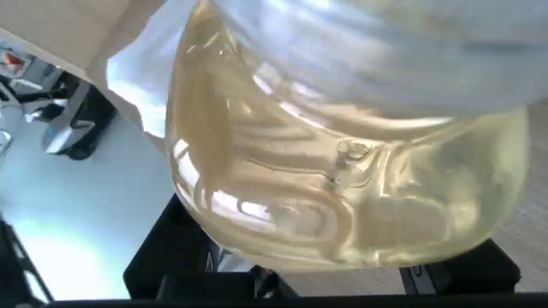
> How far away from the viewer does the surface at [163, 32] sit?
45 centimeters.
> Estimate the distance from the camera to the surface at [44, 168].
208 centimeters.
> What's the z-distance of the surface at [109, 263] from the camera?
150 centimeters.
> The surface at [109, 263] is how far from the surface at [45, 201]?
87 centimeters.
